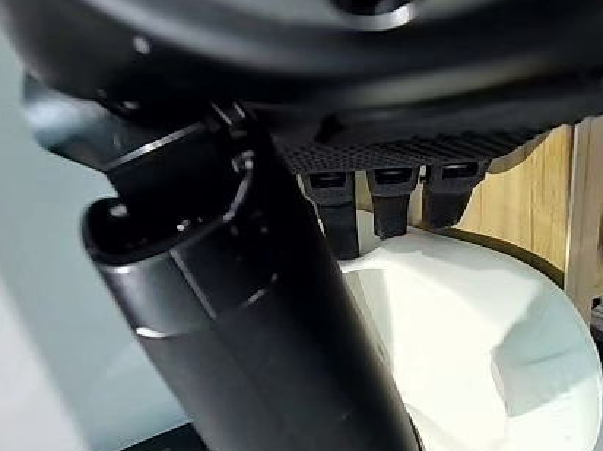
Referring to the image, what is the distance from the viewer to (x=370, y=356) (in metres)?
0.07

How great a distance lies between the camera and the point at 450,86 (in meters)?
0.06

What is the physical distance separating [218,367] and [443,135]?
0.05 metres

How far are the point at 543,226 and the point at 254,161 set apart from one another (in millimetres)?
124

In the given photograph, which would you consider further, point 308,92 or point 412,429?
point 412,429

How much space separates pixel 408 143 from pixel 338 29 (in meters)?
0.03

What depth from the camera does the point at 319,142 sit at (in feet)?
0.23

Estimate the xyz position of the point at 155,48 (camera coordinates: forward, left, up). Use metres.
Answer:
(0.051, 0.015, 0.018)

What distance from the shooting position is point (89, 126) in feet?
0.19

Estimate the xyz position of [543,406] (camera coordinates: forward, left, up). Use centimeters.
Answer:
(13.6, -8.2, -6.0)

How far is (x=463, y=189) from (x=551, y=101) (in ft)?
0.20

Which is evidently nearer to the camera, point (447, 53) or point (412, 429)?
point (447, 53)

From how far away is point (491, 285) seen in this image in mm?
145

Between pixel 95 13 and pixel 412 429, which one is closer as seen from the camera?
pixel 95 13

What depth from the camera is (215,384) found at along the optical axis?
0.199 feet

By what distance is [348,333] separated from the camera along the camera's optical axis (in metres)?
0.07

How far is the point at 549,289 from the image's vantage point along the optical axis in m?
0.14

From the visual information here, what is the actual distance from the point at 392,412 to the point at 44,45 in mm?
71

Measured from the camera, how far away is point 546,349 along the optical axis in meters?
0.14

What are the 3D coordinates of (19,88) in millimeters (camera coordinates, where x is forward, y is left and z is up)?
(289, 164, 79)

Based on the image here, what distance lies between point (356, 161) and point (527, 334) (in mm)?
98
